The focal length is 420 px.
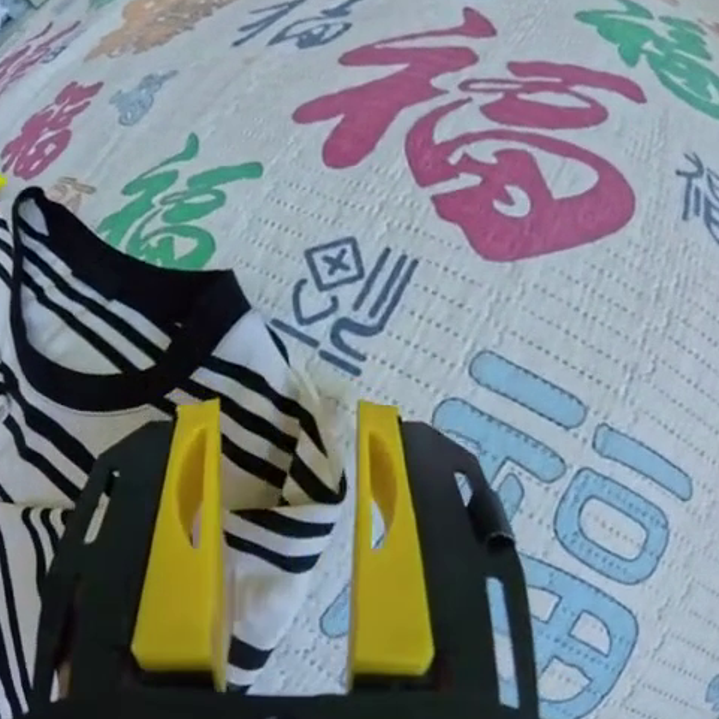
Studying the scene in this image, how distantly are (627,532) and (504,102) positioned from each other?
9.46 inches

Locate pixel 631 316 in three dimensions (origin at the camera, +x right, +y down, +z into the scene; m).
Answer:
(0.131, -0.024, 0.183)

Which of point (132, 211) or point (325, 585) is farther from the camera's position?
point (132, 211)

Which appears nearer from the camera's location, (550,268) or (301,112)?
(550,268)

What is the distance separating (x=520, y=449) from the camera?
170 mm

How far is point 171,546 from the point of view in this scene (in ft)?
0.220

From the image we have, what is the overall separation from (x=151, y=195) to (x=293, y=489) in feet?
0.677

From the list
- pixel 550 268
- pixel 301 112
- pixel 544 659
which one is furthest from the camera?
pixel 301 112

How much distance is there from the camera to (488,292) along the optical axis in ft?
0.628

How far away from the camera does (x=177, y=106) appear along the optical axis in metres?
0.267

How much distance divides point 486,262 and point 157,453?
0.547 feet

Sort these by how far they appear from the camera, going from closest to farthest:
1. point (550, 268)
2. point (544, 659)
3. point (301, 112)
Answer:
point (544, 659) → point (550, 268) → point (301, 112)

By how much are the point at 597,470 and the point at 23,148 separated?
51.8cm

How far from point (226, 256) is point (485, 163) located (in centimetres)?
14.7

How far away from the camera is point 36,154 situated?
0.966ft

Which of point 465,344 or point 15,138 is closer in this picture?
point 465,344

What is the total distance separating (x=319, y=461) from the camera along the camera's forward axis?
0.523 feet

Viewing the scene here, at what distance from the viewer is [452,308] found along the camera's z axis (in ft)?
0.626

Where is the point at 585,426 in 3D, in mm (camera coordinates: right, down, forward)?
(99, 26, 170)

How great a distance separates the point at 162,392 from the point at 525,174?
0.219 meters

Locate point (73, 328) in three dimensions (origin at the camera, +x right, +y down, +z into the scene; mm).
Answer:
(-169, -24, 214)

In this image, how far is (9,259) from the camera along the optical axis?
24.7 cm

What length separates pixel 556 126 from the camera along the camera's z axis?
8.70 inches
